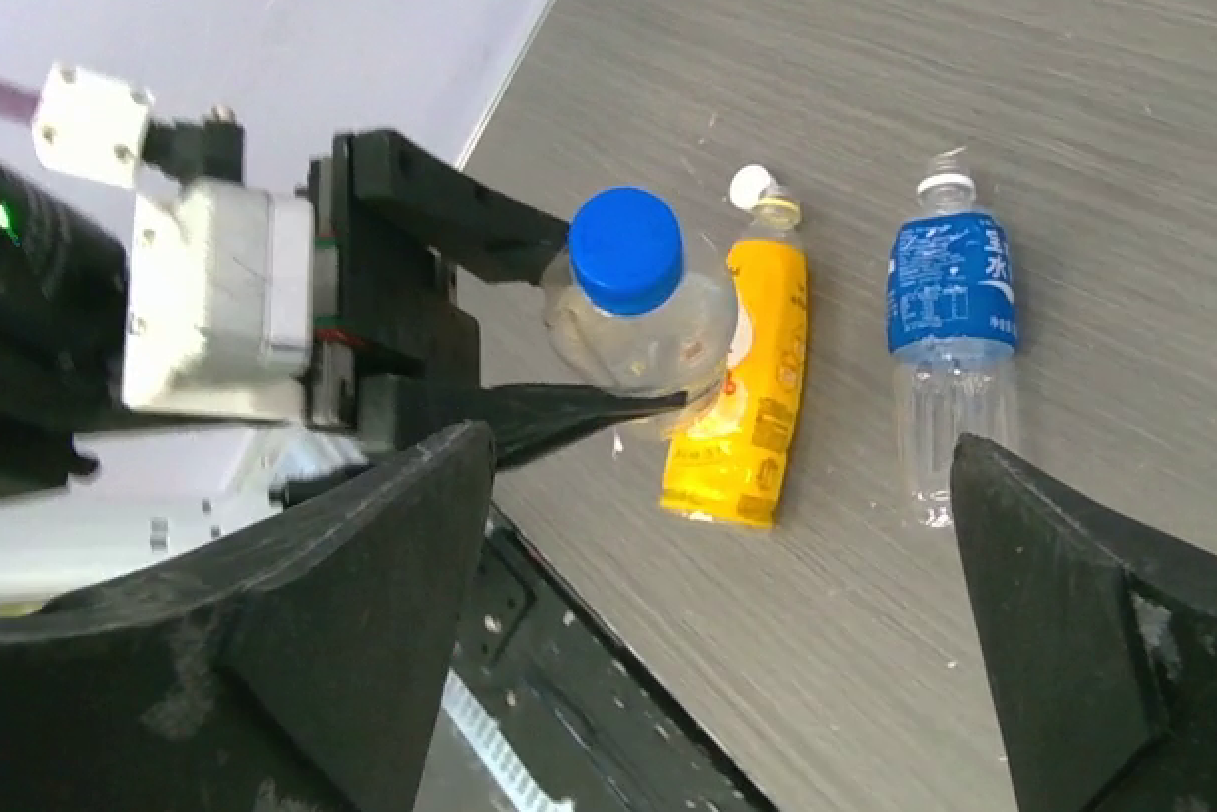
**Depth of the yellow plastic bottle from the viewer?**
~487 mm

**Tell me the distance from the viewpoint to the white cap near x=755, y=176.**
~578 mm

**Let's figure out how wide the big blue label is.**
~63 mm

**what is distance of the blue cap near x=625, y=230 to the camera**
~223 mm

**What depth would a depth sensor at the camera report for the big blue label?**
~444 mm

